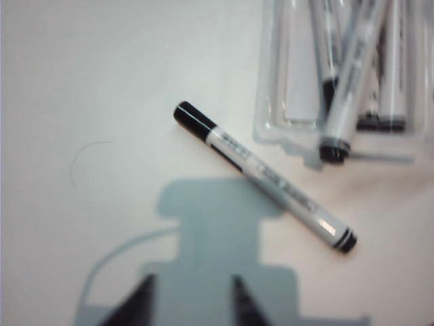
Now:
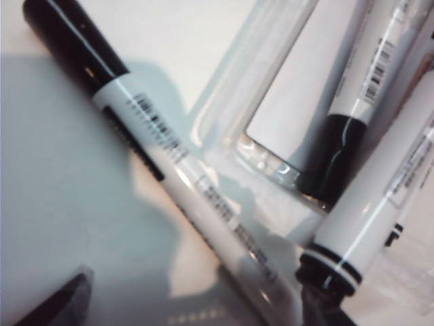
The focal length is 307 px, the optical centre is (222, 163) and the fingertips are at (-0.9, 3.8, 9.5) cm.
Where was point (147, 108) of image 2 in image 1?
[227, 138]
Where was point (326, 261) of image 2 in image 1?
[330, 144]
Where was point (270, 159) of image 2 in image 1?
[303, 126]
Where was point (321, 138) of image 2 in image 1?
[323, 98]
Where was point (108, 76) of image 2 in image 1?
[208, 130]
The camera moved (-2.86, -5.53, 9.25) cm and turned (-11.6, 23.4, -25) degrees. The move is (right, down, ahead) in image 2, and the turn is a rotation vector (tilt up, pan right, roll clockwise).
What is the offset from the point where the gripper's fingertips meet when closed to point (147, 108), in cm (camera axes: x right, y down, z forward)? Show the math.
Match in image 1: (227, 138)
Lens distortion: small
Without the rotation = (227, 138) rotated by (11.6, -23.4, 25) degrees = (123, 46)
Disparity in y = 46 − 108 = -62 px
Pixels from centre = 46 − 163 = -117 px
Depth = (focal length × move down − pixels from centre × move ahead) / disparity = (307 × (-5.53) − (-117) × 9.25) / (-62) = (-1697.71 − (-1082.25)) / (-62) = -615.46 / (-62) = 9.9 cm
Right of the camera = (x − centre x) × depth / focal length = (147 − 222) × 9.9 / 307 = -2.4 cm
Down from the camera = (y − centre y) × depth / focal length = (108 − 163) × 9.9 / 307 = -1.8 cm
Offset = (right, down, depth) − fingertips = (-2.4, -1.8, 9.9) − (-0.9, 3.8, 9.5) = (-1.5, -5.6, 0.4) cm
Is that point where the fingertips would close? no
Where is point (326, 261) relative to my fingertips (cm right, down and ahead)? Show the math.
Match in image 1: (330, 144)
Lens distortion: small
Without the rotation = (330, 144) rotated by (11.6, -23.4, 25) degrees = (216, 104)
Disparity in y = 104 − 261 = -157 px
Pixels from centre = 104 − 163 = -59 px
Depth = (focal length × move down − pixels from centre × move ahead) / disparity = (307 × (-5.53) − (-59) × 9.25) / (-157) = (-1697.71 − (-545.75)) / (-157) = -1151.96 / (-157) = 7.3 cm
Right of the camera = (x − centre x) × depth / focal length = (326 − 222) × 7.3 / 307 = 2.5 cm
Down from the camera = (y − centre y) × depth / focal length = (261 − 163) × 7.3 / 307 = 2.3 cm
Offset = (right, down, depth) − fingertips = (2.5, 2.3, 7.3) − (-0.9, 3.8, 9.5) = (3.4, -1.5, -2.2) cm
Is that point where the fingertips would close? no
